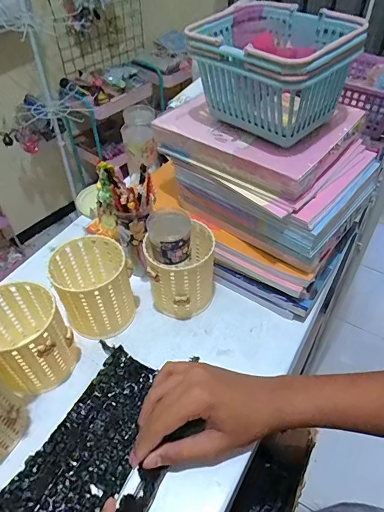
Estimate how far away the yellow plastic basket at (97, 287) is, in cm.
46.1
